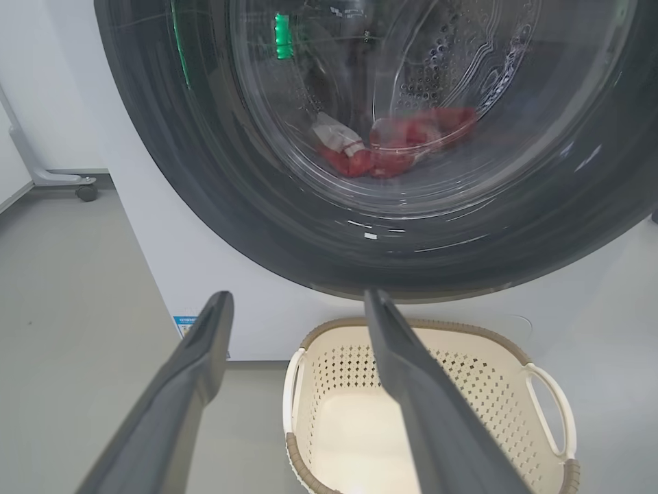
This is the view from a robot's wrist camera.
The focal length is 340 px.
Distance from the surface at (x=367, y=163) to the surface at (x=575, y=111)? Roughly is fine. about 7 inches
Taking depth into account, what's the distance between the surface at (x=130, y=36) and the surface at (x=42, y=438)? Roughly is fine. about 18 inches
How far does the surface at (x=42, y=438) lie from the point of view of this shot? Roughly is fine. about 14 inches
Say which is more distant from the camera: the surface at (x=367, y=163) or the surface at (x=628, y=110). the surface at (x=367, y=163)
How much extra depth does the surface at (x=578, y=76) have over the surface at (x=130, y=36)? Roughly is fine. about 3 inches
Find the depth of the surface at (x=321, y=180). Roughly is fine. about 14 inches
